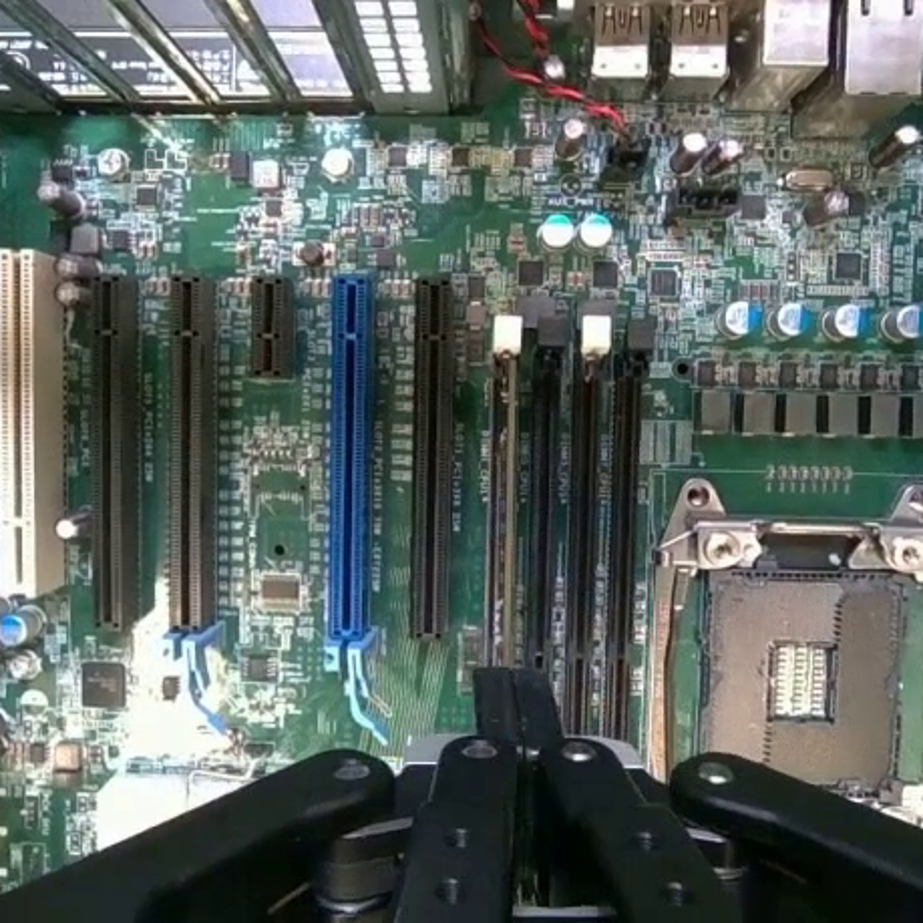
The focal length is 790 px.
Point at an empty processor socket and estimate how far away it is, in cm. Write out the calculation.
Location: (799, 662)
Edge pixels: (707, 673), (896, 682)
Size in the image = √((896 - 707)² + (682 - 673)²) = 189 px
True size ≈ 4.8 cm
Depth = focal length · true size / size in the image = 790 · 4.8 / 189 = 20.1 cm
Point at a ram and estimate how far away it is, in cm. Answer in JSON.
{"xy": [505, 501], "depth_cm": 20.2}
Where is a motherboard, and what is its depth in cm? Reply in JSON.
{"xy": [280, 539], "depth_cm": 20.7}
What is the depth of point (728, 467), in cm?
20.1
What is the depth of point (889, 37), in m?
0.17
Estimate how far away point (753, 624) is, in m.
0.20
